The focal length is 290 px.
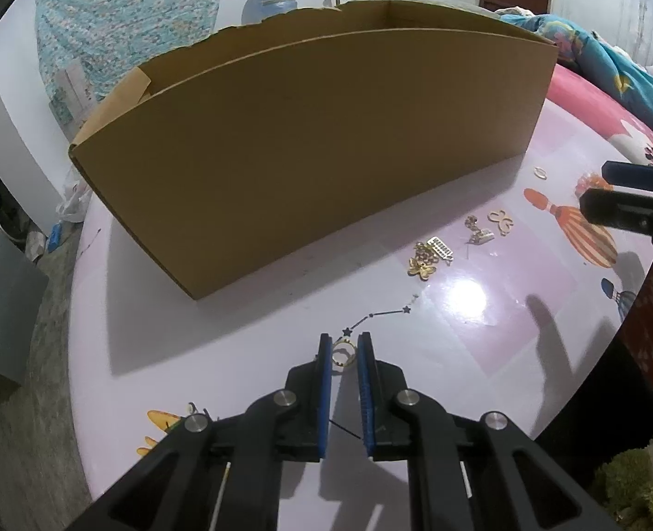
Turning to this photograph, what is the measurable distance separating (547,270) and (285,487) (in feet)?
0.608

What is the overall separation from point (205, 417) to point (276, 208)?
97 millimetres

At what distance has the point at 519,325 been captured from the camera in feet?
0.401

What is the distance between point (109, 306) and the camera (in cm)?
16.0

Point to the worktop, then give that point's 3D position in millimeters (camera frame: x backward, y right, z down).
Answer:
(257, 334), at (-139, -35, 35)

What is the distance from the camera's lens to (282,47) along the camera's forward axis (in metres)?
0.074

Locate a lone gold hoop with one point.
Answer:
[540, 173]

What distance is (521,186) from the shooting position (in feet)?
0.575

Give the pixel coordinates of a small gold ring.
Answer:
(344,351)

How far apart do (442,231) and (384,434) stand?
12.8 cm

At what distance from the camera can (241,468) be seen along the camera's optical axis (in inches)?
1.85

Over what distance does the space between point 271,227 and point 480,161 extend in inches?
6.20

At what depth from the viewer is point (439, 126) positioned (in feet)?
0.442

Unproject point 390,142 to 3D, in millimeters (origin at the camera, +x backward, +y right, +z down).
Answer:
(-130, 31, -62)

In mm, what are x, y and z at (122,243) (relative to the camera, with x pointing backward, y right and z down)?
(-192, -170, -20)

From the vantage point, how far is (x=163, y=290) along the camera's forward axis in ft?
0.527

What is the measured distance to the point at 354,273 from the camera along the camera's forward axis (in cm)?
15.2

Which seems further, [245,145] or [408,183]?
[408,183]

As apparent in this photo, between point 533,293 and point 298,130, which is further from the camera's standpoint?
point 533,293

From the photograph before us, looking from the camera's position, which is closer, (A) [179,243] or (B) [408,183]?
(A) [179,243]
